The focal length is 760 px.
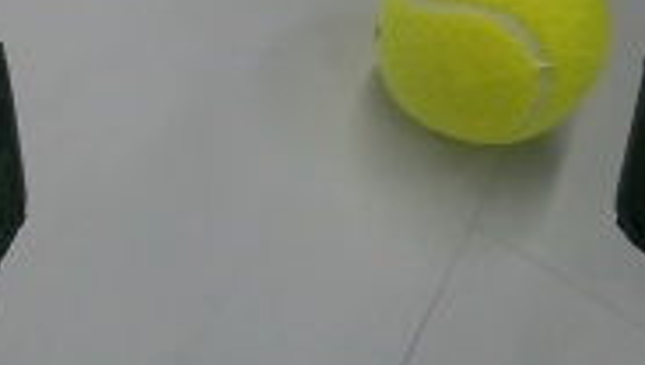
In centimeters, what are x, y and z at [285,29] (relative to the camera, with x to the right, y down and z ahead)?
(-1.3, -5.2, 25.8)

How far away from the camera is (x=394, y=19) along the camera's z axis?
0.708 feet

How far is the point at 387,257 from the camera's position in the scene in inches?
8.70

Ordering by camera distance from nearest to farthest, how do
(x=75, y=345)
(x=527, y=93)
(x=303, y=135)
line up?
(x=75, y=345)
(x=527, y=93)
(x=303, y=135)

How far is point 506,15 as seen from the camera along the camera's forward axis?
199 mm

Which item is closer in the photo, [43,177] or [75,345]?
[75,345]

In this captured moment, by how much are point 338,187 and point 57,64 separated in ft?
0.306

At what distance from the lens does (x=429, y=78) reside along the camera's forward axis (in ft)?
0.695

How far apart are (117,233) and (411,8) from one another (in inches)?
3.98

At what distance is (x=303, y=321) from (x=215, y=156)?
56 millimetres

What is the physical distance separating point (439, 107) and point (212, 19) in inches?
3.36

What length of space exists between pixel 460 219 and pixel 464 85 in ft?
0.150

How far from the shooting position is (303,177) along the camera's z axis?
0.228 meters

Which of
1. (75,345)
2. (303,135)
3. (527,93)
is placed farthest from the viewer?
(303,135)

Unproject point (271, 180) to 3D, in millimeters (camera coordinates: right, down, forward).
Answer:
(-15, -1, 225)

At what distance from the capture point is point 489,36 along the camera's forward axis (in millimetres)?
201

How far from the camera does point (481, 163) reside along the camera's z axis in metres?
0.248

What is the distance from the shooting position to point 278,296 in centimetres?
20.6

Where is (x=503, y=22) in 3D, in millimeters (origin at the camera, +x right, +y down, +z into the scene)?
(46, -41, 199)

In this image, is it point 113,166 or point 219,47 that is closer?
point 113,166

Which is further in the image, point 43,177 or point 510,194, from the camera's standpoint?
point 510,194

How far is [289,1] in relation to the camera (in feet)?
0.871

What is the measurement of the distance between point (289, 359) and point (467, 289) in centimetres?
5.8
